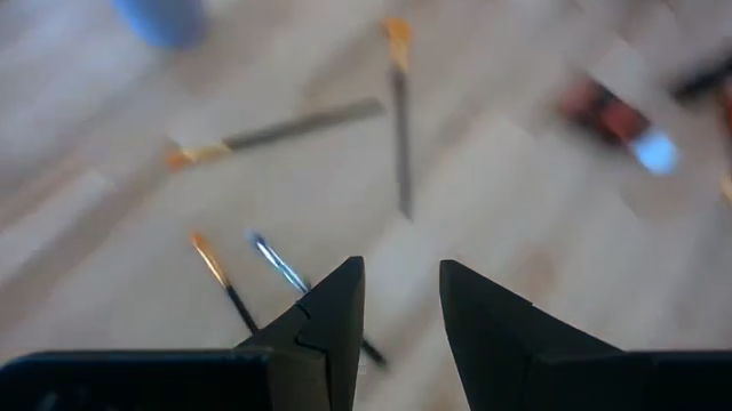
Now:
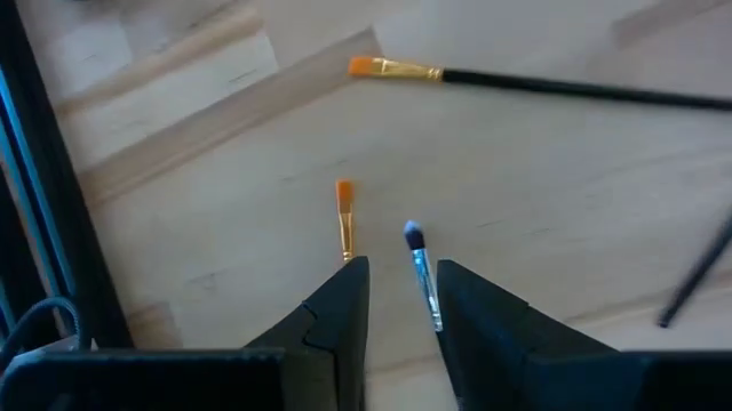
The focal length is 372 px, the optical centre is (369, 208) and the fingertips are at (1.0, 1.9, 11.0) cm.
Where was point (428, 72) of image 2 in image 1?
[221, 148]
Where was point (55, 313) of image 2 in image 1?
out of view
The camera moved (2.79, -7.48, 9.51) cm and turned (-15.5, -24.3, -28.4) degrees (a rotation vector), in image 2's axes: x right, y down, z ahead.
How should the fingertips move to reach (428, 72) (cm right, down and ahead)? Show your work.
Same point in image 1: (221, 148)
Lens distortion: small
Corrected for the turn = (221, 148) rotated by (15.5, 24.3, 28.4) degrees = (448, 17)
Parallax in y = 17 − 72 = -55 px
Pixels from centre = 17 − 208 = -191 px
Depth = (focal length × move down − pixels from centre × move ahead) ÷ parallax = (372 × (-7.48) − (-191) × 9.51) ÷ (-55) = (-2782.56 − (-1816.41)) ÷ (-55) = -966.15 ÷ (-55) = 17.6 cm
Right of the camera = (x − centre x) × depth ÷ focal length = (428 − 369) × 17.6 ÷ 372 = 2.8 cm
Down from the camera = (y − centre y) × depth ÷ focal length = (72 − 208) × 17.6 ÷ 372 = -6.4 cm
From the fingertips = (right, down, depth) − fingertips = (2.8, -6.4, 17.6) − (1.0, 1.9, 11.0) = (1.8, -8.3, 6.6) cm
Between the fingers? no
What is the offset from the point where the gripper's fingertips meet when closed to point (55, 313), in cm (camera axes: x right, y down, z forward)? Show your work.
Same point in image 1: out of view, so can't triangulate
Estimated depth ≈ 20.9 cm
Right of the camera ≈ -17.9 cm
Down from the camera ≈ 6.0 cm
From the fingertips = (right, down, depth) − fingertips = (-17.9, 6.0, 20.9) − (1.0, 1.9, 11.0) = (-18.9, 4.1, 9.9) cm
Between the fingers? no
